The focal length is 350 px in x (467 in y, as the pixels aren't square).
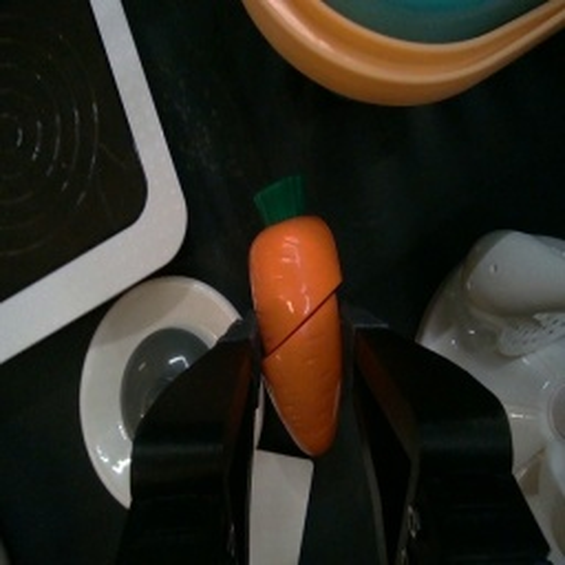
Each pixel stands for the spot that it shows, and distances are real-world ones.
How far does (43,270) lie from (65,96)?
0.222 ft

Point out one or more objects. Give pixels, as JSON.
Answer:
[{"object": "orange carrot", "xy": [299, 332]}]

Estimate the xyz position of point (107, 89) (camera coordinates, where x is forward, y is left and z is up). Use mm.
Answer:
(175, 90, 73)

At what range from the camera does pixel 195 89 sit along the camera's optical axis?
0.195 m

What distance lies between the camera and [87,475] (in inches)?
7.51

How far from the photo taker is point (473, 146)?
202mm

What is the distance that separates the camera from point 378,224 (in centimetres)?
19.8

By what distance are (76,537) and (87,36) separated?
0.662 ft

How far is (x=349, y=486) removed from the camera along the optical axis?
0.664ft

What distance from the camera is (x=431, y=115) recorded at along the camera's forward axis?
202 millimetres

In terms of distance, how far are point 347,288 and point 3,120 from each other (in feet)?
0.629

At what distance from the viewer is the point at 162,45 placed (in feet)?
0.641

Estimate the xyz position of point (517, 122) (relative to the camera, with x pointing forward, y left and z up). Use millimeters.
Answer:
(203, -138, 70)

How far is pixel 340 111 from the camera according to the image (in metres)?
0.199

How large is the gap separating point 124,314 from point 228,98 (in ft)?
0.348
